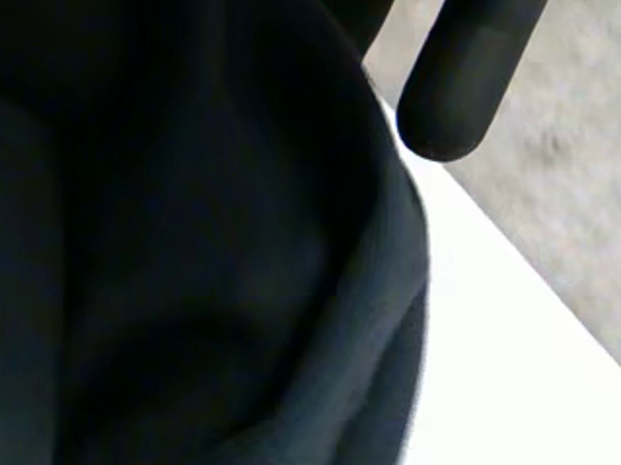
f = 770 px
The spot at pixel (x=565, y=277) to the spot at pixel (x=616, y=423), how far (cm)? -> 13.1 centimetres
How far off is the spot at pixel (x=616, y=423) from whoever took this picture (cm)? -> 57.0 centimetres
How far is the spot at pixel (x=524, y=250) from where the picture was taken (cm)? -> 66.8 centimetres
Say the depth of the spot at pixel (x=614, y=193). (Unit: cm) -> 62.5 centimetres
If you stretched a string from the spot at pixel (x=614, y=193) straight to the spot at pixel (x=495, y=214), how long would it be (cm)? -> 9.2 centimetres
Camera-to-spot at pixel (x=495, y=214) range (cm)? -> 66.8 centimetres
